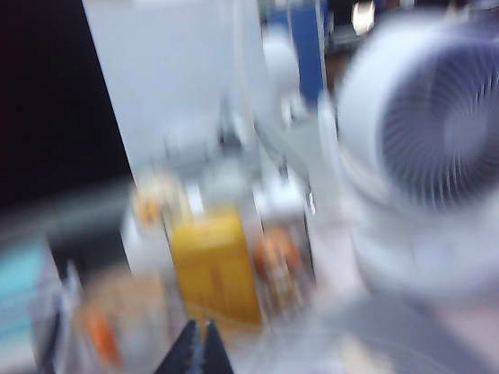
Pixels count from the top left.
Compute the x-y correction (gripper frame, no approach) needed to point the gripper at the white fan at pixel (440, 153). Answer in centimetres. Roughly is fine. right: 21 centimetres / down: 13 centimetres
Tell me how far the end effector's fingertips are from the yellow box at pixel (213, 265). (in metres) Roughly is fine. 0.37 metres
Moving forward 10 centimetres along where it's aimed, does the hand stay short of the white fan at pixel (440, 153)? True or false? true
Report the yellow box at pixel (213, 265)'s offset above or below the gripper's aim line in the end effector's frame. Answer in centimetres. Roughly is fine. down: 25 centimetres
